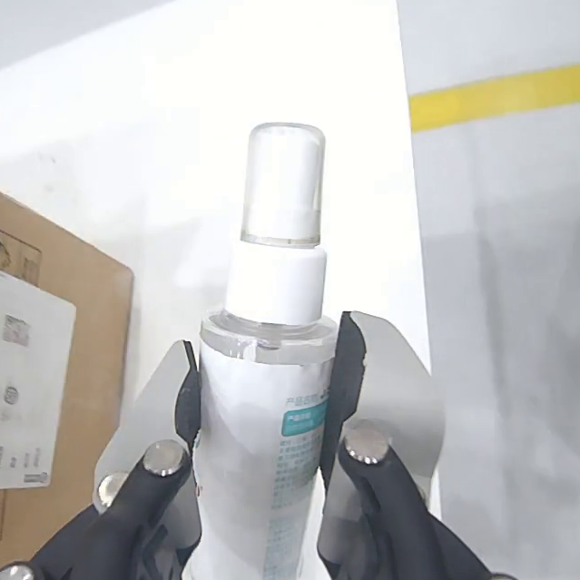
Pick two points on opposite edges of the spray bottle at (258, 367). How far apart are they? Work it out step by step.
Physical span ≈ 3.4 cm
Edge pixels: (200, 359), (329, 377)
Span in pixels = √((329 - 200)² + (377 - 359)²) = 130 px
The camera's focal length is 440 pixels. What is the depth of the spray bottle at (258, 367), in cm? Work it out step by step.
Depth = focal length · physical span / span in pixels = 440 · 3.4 / 130 = 11.5 cm
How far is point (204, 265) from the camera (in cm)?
36.8
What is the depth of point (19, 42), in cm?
151.6
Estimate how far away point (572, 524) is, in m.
0.740
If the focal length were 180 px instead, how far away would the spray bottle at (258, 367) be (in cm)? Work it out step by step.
Depth = focal length · physical span / span in pixels = 180 · 3.4 / 130 = 4.7 cm
